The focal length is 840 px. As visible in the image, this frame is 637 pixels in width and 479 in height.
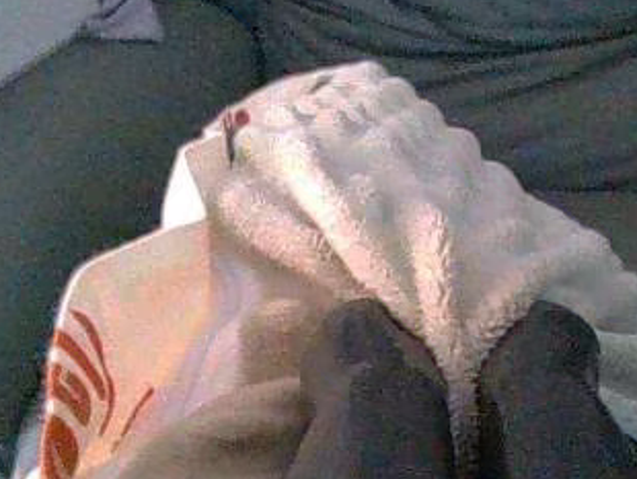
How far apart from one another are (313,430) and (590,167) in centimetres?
92.1

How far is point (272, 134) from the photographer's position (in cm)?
15.2

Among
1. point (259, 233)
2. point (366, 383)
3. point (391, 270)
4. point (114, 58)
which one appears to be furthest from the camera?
point (114, 58)

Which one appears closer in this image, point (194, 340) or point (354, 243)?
point (354, 243)

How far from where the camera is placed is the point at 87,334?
13.2 cm

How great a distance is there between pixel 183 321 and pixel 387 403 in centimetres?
7.0

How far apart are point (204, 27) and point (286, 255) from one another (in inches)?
36.95

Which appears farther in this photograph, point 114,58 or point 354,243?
point 114,58

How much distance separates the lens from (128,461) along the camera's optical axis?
0.316 feet

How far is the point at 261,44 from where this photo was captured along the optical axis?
1046mm

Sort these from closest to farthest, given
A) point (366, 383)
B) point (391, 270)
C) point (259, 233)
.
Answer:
1. point (366, 383)
2. point (391, 270)
3. point (259, 233)

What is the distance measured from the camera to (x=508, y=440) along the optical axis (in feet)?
0.224

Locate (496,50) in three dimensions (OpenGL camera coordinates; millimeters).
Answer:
(197, 207, -930)

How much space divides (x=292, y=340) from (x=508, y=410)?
48 millimetres

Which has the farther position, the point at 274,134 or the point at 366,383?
the point at 274,134

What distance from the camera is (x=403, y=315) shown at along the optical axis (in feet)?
0.306

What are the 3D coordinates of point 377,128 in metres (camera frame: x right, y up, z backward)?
(0.011, 0.021, -0.159)

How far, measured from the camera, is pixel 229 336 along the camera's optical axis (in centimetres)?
12.5

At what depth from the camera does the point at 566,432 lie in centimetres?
6.7

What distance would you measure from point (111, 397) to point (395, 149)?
63 millimetres

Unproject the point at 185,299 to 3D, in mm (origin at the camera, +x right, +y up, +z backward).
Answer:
(-21, -10, -136)

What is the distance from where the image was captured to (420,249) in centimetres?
10.5

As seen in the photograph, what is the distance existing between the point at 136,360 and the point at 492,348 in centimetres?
6.6
